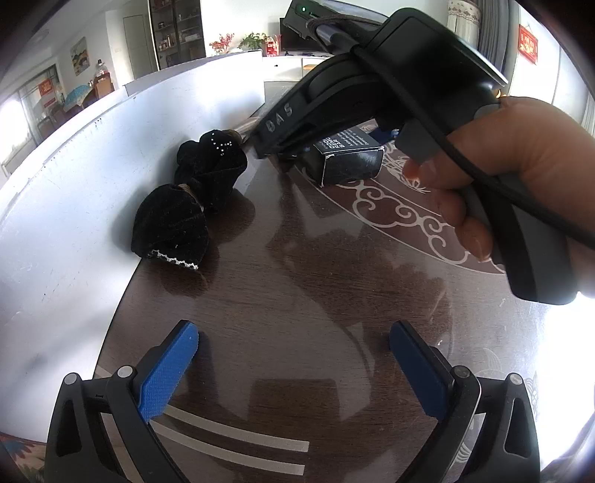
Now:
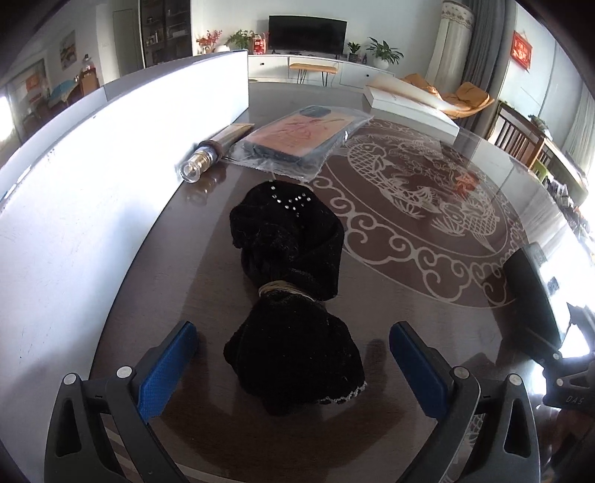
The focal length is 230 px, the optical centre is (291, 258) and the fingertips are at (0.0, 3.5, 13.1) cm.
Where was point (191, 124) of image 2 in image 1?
[208, 118]
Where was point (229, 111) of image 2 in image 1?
[245, 106]
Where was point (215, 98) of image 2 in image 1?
[231, 93]
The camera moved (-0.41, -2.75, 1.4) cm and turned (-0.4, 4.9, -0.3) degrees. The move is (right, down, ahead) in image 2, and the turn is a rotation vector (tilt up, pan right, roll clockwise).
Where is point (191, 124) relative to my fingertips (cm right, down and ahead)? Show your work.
Same point in image 1: (208, 118)
Lens distortion: too large to triangulate
Depth ≈ 17.4 cm
Right of the camera ≈ -9.4 cm
Down from the camera ≈ -12.6 cm
Offset = (right, down, depth) - fingertips = (-9.4, -12.6, 17.4) - (0.0, 3.5, 13.1) = (-9.4, -16.1, 4.3) cm
Is that point where the fingertips would close? no
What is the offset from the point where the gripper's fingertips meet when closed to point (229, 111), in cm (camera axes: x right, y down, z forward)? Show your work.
Same point in image 1: (245, 106)
Lens distortion: too large to triangulate
Depth ≈ 24.9 cm
Right of the camera ≈ -8.1 cm
Down from the camera ≈ -19.3 cm
Offset = (right, down, depth) - fingertips = (-8.1, -19.3, 24.9) - (0.0, 3.5, 13.1) = (-8.1, -22.8, 11.8) cm
Is that point where the fingertips would close? no
